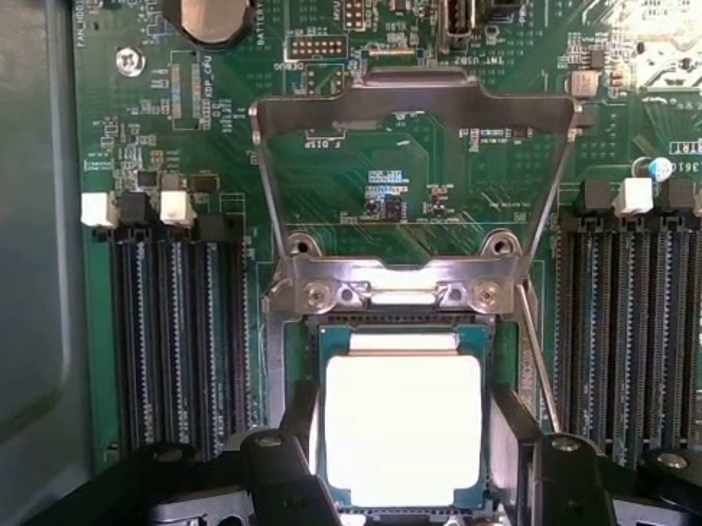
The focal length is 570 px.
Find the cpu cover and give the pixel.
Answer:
[413,106]

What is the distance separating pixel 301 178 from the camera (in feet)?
0.513

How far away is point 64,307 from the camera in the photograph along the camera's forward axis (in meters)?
0.157

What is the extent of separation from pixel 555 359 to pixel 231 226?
0.310 ft

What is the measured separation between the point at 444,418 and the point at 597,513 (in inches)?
2.79

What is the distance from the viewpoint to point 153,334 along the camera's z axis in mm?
160

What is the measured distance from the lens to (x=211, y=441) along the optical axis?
6.51 inches

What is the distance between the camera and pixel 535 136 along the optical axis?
0.152 metres

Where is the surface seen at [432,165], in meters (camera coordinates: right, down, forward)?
(0.022, -0.027, 0.154)

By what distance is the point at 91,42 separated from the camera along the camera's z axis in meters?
0.154

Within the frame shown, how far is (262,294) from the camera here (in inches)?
6.31

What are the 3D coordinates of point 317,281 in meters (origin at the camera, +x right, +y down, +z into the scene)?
(-0.009, 0.005, 0.155)

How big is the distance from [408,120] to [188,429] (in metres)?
0.107

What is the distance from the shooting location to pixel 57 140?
5.97 inches

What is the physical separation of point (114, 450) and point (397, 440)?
0.272 ft
